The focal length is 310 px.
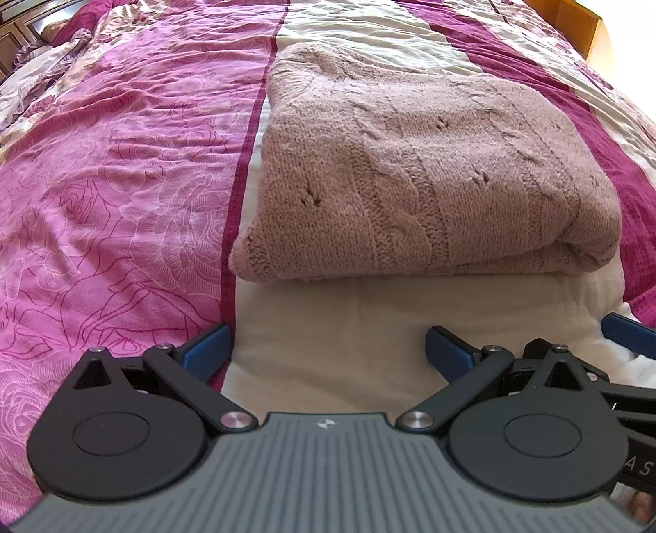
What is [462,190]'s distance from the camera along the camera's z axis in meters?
0.120

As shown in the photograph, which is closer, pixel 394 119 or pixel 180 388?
pixel 180 388

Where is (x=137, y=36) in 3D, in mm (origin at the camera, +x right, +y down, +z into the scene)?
(-510, -590, 536)

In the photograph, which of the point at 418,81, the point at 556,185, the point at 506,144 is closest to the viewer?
the point at 556,185

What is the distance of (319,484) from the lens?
0.043 metres

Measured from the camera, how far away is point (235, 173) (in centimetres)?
19.3

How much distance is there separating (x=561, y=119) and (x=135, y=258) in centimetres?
29.1

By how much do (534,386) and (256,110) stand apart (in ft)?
0.884

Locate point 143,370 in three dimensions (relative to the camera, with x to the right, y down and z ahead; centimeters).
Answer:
(-5.9, 3.6, 8.0)

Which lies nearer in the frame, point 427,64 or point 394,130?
point 394,130

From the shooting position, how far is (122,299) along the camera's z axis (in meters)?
0.146

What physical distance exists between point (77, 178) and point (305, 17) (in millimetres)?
521

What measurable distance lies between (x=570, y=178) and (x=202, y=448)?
0.176 metres

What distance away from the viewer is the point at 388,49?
35.0 centimetres

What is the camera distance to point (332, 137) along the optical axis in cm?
12.8

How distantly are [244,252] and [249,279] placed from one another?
0.014 meters

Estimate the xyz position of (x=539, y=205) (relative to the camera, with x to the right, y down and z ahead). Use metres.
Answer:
(0.097, -0.024, 0.116)

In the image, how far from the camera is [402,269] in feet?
0.421

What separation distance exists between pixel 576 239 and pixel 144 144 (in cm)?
32.4

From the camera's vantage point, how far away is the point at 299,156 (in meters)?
0.122

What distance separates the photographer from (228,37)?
408mm

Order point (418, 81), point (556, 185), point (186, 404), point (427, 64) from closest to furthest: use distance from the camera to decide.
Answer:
point (186, 404) → point (556, 185) → point (418, 81) → point (427, 64)

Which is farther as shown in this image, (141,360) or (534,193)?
(534,193)
